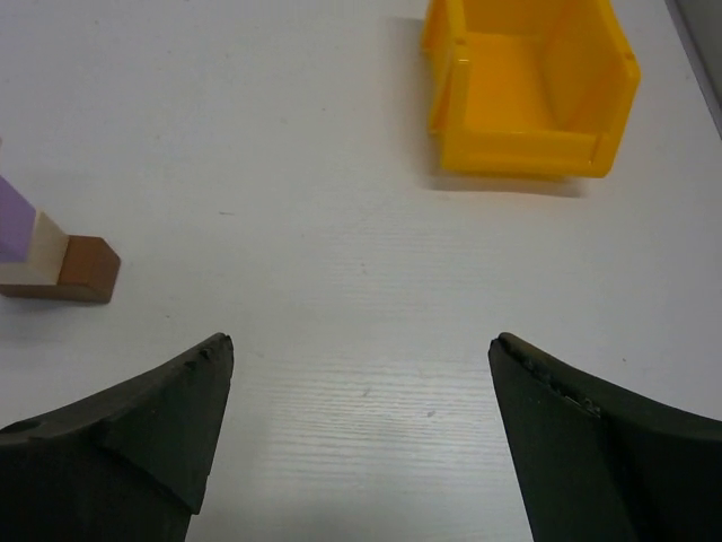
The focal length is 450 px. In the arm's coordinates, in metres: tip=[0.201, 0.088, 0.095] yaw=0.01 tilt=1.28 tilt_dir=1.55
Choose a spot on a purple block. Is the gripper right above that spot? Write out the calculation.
Purple block: pixel (16, 211)
Where the gripper would land: (346, 400)
Error right in the picture ≈ -0.155 m
Error up in the picture ≈ 0.072 m
Picture right, in the arm's axes = (cos(yaw), sin(yaw)) = (cos(0.01), sin(0.01)) = (1.000, 0.010)
Picture up, in the arm's axes = (-sin(yaw), cos(yaw)) = (-0.010, 1.000)
Move = error right · picture right + error up · picture up = -0.155 · (1.000, 0.010) + 0.072 · (-0.010, 1.000) = (-0.156, 0.070) m
Target = tip + move = (0.201, 0.088) + (-0.156, 0.070) = (0.045, 0.158) m
Length of the move = √((-0.156)² + 0.070²) = 0.171 m
Lined up (within 0.02 m)? 0.171 ≥ 0.02, so no
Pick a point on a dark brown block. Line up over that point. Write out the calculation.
Dark brown block: pixel (91, 264)
Where the gripper would land: (346, 400)
Error right in the picture ≈ -0.139 m
Error up in the picture ≈ 0.065 m
Picture right, in the arm's axes = (cos(yaw), sin(yaw)) = (cos(0.01), sin(0.01)) = (1.000, 0.010)
Picture up, in the arm's axes = (-sin(yaw), cos(yaw)) = (-0.010, 1.000)
Move = error right · picture right + error up · picture up = -0.139 · (1.000, 0.010) + 0.065 · (-0.010, 1.000) = (-0.140, 0.064) m
Target = tip + move = (0.201, 0.088) + (-0.140, 0.064) = (0.061, 0.152) m
Length of the move = √((-0.140)² + 0.064²) = 0.154 m
Lined up before moving (within 0.02 m)? 0.154 ≥ 0.02, so no
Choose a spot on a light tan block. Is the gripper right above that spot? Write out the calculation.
Light tan block: pixel (46, 254)
Where the gripper would land: (346, 400)
Error right in the picture ≈ -0.155 m
Error up in the picture ≈ 0.065 m
Picture right, in the arm's axes = (cos(yaw), sin(yaw)) = (cos(0.01), sin(0.01)) = (1.000, 0.010)
Picture up, in the arm's axes = (-sin(yaw), cos(yaw)) = (-0.010, 1.000)
Move = error right · picture right + error up · picture up = -0.155 · (1.000, 0.010) + 0.065 · (-0.010, 1.000) = (-0.156, 0.063) m
Target = tip + move = (0.201, 0.088) + (-0.156, 0.063) = (0.045, 0.151) m
Length of the move = √((-0.156)² + 0.063²) = 0.168 m
Lined up (within 0.02 m)? 0.168 ≥ 0.02, so no
